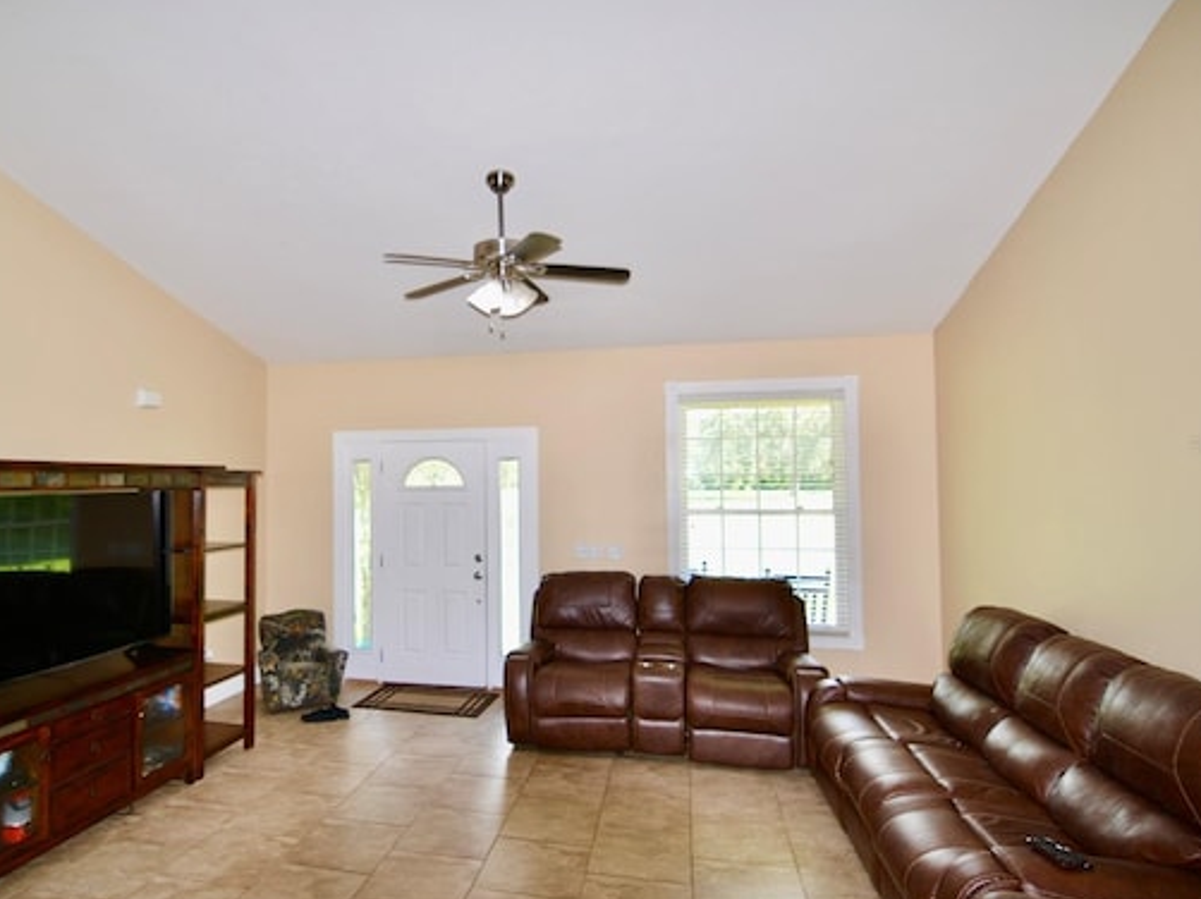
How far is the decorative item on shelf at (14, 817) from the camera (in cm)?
302.0
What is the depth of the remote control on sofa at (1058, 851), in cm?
209.8
